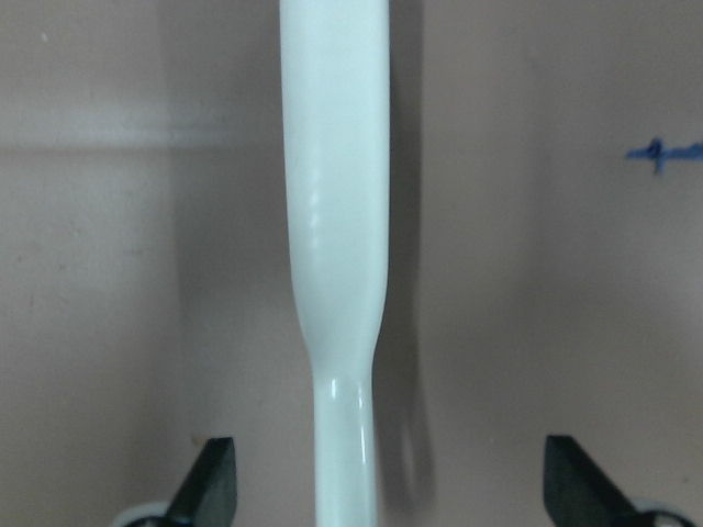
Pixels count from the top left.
Measure how far the spot at (512, 304) and the spot at (587, 499) are from each other. Use m. Tell me briefly.
=> Roughly 0.144 m.
Depth-wise, which is further back, the spot at (587, 499) or the spot at (512, 304)? Answer in a sentence.
=> The spot at (512, 304) is the more distant one.
Looking at this photo, is the spot at (551, 450) farther from the camera than the spot at (617, 453)?
=> no
